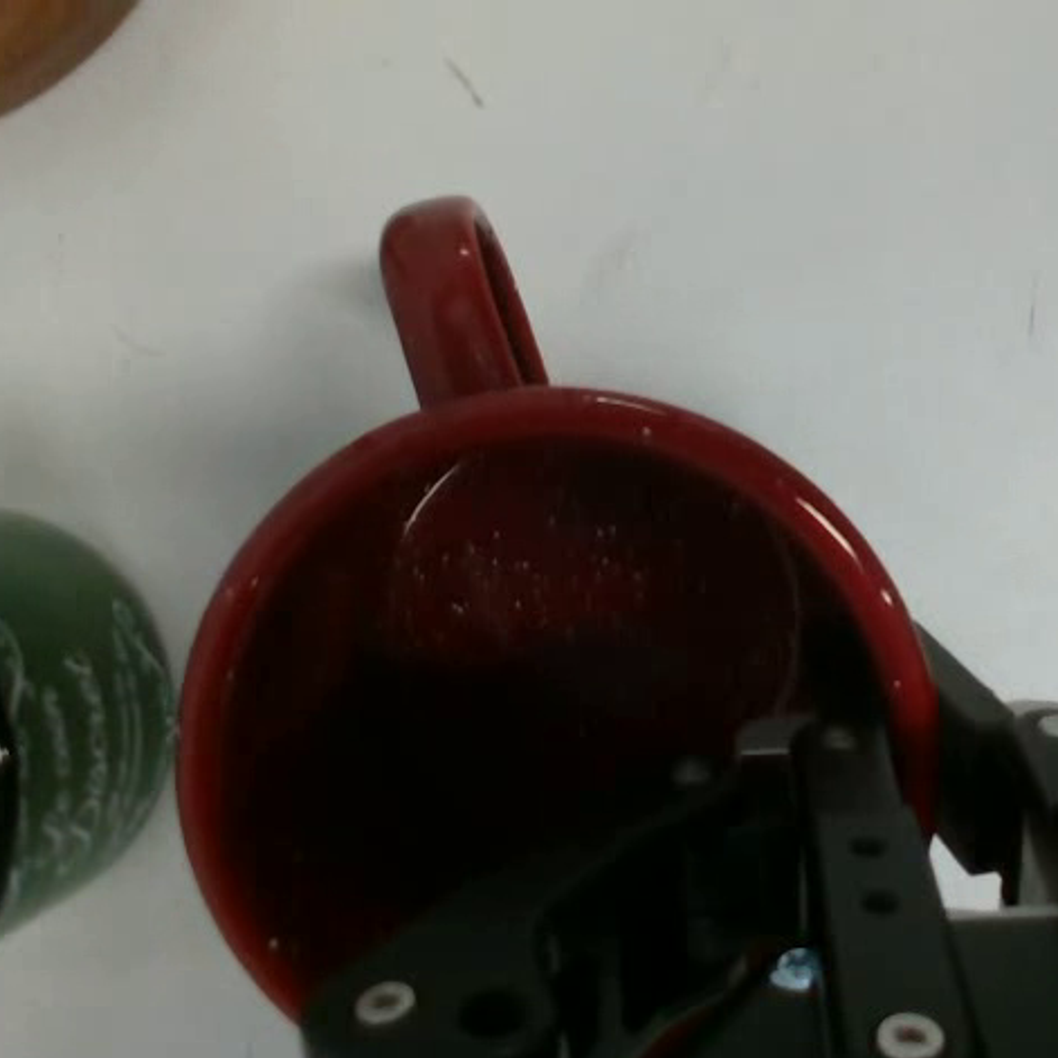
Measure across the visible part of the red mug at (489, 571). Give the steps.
Real size: about 8.0 cm
Endpoints: (190, 659), (805, 480)
Size in pixels = sqrt((805 - 190)^2 + (659 - 480)^2) = 641 px
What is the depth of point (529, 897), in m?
0.124
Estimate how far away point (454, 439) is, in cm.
16.7
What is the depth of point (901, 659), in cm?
16.6
